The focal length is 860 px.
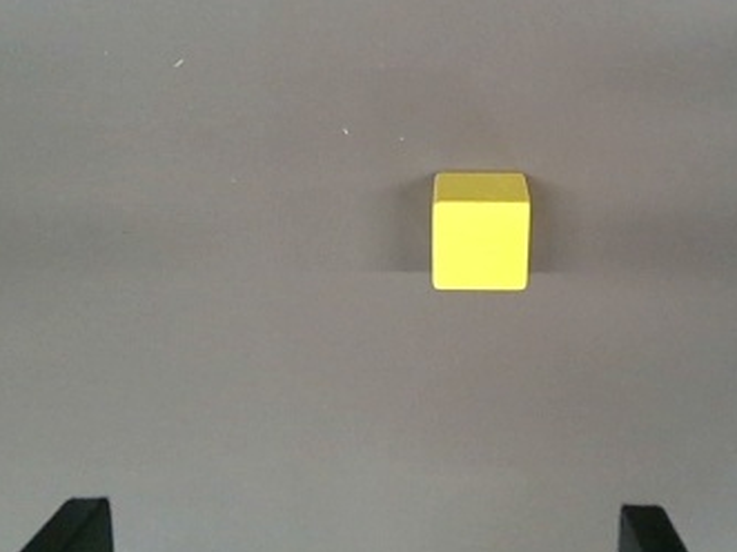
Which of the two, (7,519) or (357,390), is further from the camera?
(7,519)

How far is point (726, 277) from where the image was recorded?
484mm

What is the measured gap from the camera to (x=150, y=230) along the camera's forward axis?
0.507m

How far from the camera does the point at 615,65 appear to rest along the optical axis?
1.443 ft

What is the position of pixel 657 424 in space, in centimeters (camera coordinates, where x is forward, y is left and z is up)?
(53.1, -18.0, -9.2)

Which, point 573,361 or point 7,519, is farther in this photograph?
point 7,519

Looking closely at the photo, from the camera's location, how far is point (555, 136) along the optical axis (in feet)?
1.507

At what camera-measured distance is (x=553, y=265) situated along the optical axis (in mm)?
492

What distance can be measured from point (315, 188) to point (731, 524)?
34.9 centimetres

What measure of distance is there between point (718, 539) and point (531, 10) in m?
0.370

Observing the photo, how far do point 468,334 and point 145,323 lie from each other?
19.5 centimetres

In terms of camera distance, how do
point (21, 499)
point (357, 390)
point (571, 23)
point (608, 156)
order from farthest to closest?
point (21, 499) → point (357, 390) → point (608, 156) → point (571, 23)

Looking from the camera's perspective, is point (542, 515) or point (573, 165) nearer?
point (573, 165)

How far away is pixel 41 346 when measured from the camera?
54.8cm

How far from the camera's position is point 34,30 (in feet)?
1.517

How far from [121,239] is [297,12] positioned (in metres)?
0.170

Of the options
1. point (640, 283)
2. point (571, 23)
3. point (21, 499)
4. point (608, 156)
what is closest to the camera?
point (571, 23)

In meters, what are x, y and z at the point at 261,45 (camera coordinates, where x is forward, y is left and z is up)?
(0.454, 0.056, 0.123)

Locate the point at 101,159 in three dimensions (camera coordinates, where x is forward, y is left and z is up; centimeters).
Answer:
(49.1, 14.9, 6.6)

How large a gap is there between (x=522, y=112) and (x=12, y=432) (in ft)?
1.258

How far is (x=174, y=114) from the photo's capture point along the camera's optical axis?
47.6cm

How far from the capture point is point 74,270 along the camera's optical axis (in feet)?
1.716

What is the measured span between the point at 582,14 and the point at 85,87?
0.269 meters
